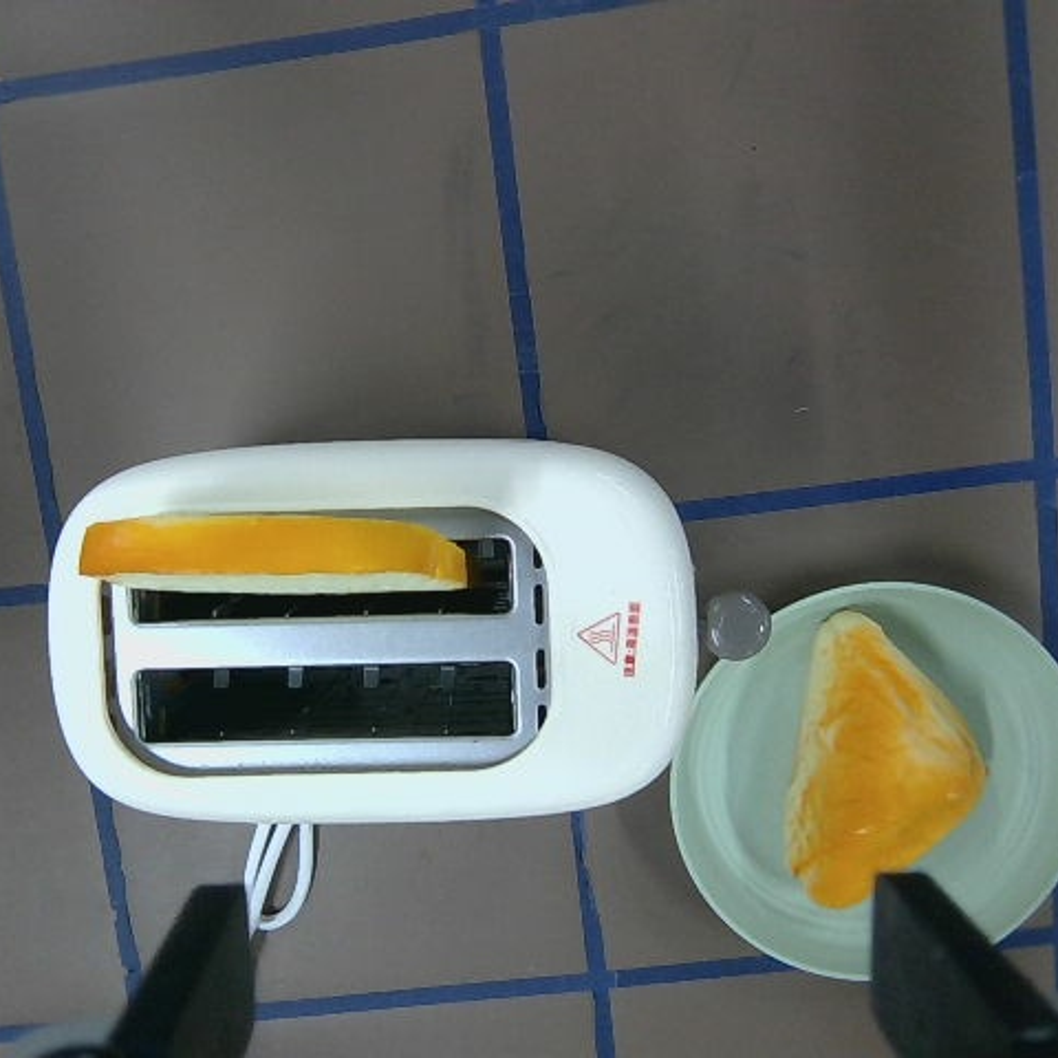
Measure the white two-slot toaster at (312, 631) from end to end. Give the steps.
Real size ≈ 21.9 cm
Edge pixels: (49, 631), (695, 631)
Apparent size = 695 − 49 = 646 px
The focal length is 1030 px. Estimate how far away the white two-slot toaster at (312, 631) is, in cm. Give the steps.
Depth = focal length × real size ÷ apparent size = 1030 × 21.9 ÷ 646 = 34.9 cm
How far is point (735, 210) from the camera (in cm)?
48.0
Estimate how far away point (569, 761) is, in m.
0.34
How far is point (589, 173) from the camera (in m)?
0.48
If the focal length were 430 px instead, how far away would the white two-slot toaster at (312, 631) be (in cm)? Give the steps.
Depth = focal length × real size ÷ apparent size = 430 × 21.9 ÷ 646 = 14.6 cm
